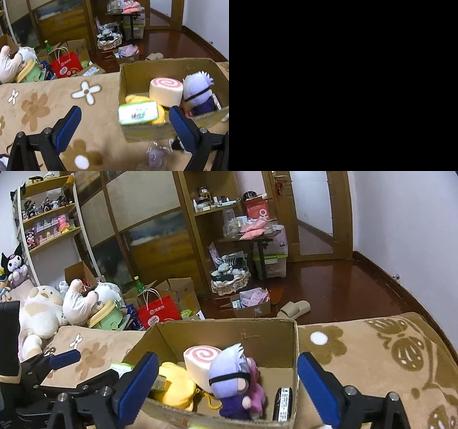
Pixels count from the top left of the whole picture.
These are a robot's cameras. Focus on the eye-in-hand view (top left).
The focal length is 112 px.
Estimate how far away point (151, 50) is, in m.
1.32
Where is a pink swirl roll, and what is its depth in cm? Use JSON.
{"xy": [166, 91], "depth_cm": 22.8}
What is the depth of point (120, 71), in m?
0.22
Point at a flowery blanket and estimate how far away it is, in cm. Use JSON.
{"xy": [36, 102], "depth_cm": 30.4}
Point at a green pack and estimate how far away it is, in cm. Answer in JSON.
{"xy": [138, 113], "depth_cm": 14.0}
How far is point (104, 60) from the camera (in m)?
1.19
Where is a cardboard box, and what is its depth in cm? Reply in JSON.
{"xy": [136, 73], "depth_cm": 26.1}
